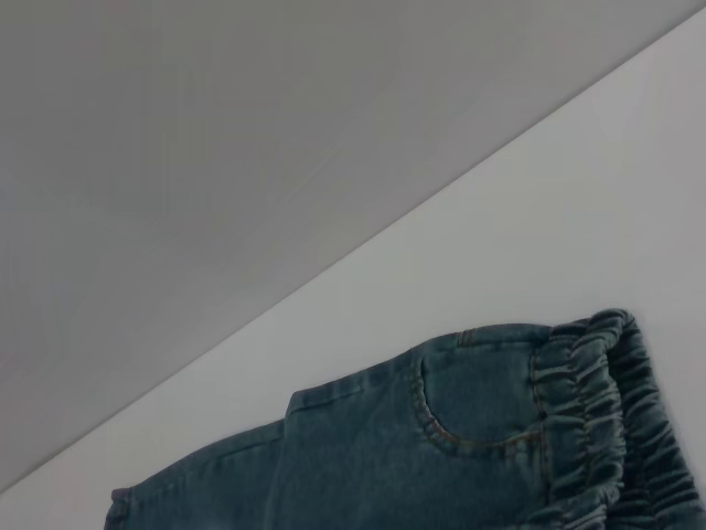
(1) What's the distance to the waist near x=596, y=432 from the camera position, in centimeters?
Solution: about 29.7 cm
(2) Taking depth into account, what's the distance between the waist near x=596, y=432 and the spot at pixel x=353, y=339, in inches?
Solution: about 8.6 in
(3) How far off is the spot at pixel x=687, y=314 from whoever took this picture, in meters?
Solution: about 0.315 m
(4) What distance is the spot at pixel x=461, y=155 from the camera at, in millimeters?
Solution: about 471 mm
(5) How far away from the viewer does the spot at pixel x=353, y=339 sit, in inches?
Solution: about 19.2 in
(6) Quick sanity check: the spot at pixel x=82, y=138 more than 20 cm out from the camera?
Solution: yes
